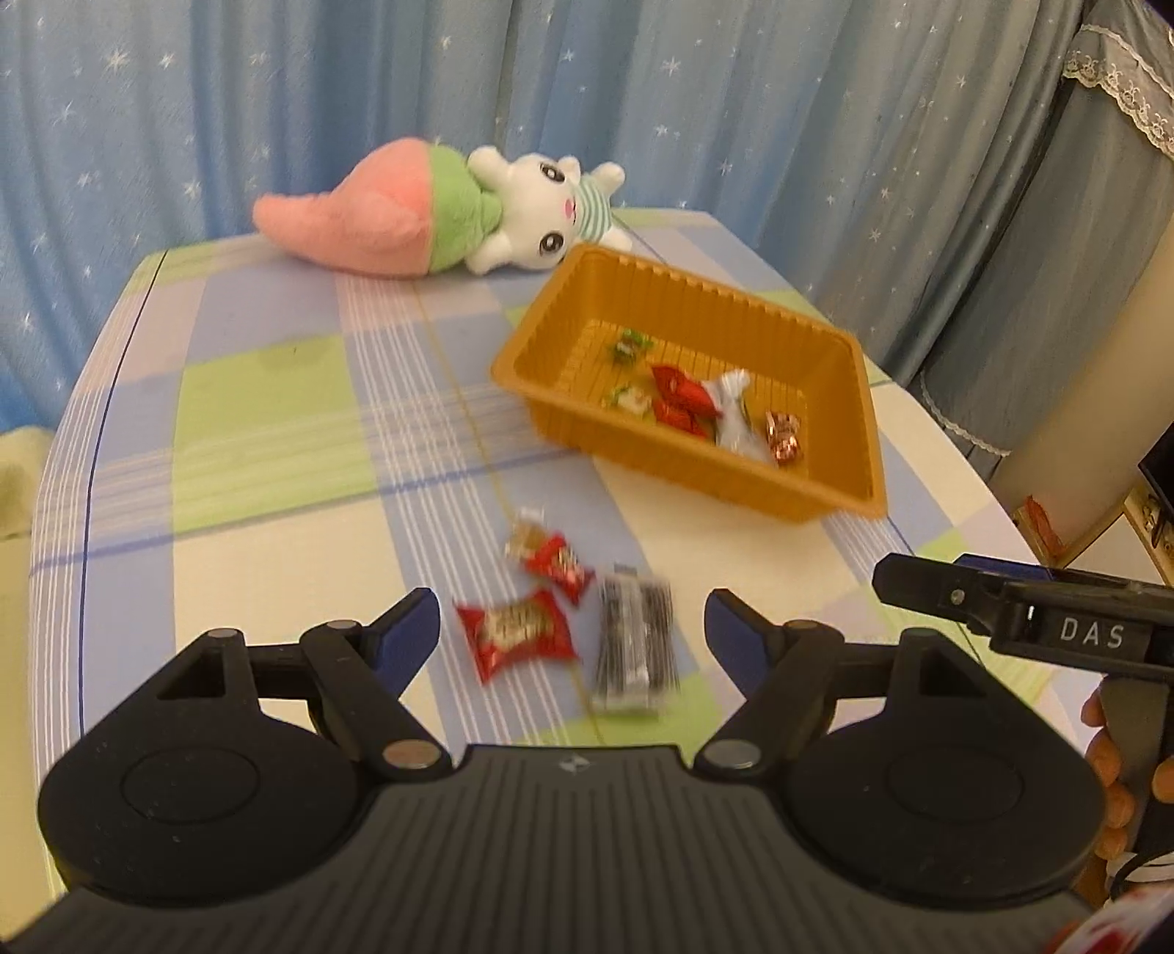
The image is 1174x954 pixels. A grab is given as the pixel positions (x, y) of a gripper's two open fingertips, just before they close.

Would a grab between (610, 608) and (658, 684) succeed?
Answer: No

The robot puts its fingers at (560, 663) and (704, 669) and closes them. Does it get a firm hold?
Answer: No

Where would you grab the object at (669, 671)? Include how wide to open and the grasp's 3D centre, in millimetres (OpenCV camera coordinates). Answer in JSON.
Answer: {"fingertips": [[587, 644], [678, 645]], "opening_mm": 54, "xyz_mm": [34, 102, 299]}

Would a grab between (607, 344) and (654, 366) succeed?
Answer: Yes

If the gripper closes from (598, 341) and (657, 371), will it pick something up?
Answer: Yes

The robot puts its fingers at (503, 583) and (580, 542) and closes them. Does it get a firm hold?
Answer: Yes

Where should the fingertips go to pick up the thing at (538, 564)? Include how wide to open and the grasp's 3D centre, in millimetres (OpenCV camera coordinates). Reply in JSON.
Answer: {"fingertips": [[504, 579], [573, 542]], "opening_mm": 51, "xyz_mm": [-20, 57, 328]}

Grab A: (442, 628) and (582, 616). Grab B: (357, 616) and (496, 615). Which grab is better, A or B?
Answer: A

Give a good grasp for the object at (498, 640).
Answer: [[502, 594], [539, 680]]

